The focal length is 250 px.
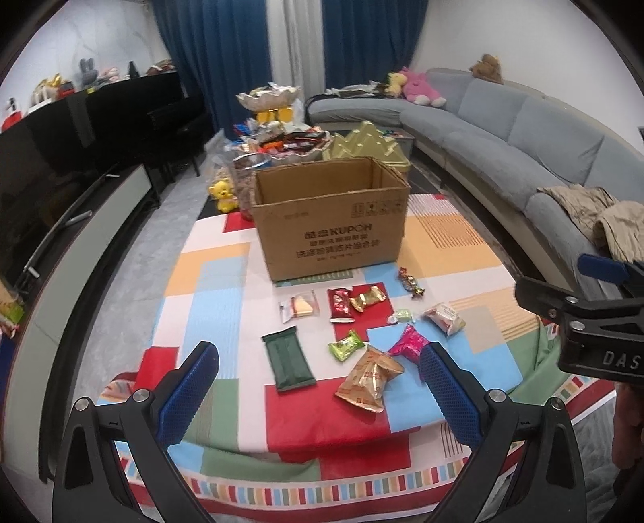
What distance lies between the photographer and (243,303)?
1.321 feet

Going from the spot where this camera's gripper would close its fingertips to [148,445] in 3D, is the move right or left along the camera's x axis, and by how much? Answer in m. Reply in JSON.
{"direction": "left", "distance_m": 0.047}

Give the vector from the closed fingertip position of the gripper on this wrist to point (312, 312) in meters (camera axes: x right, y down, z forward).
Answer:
(-0.011, 0.025, 0.247)

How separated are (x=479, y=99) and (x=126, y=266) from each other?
2833 millimetres

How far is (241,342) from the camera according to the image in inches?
13.81

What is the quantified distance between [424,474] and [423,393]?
140 millimetres

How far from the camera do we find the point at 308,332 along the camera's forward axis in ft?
1.175

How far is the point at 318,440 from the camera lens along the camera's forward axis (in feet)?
0.821

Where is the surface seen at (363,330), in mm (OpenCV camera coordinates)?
(65, 84, 355)

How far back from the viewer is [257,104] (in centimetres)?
58.2

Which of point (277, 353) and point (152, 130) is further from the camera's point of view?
point (152, 130)

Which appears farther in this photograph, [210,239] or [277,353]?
[210,239]

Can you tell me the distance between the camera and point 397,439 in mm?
291

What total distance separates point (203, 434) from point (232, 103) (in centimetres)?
284.5

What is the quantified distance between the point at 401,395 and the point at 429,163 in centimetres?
192.2

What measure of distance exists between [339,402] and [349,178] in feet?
1.287

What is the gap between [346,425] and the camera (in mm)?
261

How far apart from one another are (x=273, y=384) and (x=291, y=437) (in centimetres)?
7.8

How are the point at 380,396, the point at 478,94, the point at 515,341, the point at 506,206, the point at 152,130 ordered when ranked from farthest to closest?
the point at 478,94 → the point at 152,130 → the point at 506,206 → the point at 515,341 → the point at 380,396

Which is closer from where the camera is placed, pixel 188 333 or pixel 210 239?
pixel 188 333

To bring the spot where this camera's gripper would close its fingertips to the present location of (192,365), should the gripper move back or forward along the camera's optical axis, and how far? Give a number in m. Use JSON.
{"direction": "back", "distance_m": 0.045}

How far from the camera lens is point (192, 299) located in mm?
416

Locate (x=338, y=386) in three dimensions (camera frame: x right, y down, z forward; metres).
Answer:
(0.025, 0.147, 0.298)

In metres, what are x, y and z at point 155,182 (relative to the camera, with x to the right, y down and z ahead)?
(-1.490, -0.832, 1.792)

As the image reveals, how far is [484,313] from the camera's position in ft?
1.151

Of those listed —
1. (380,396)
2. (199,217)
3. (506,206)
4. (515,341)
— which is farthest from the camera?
(506,206)

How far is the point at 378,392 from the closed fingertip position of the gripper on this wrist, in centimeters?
17.9
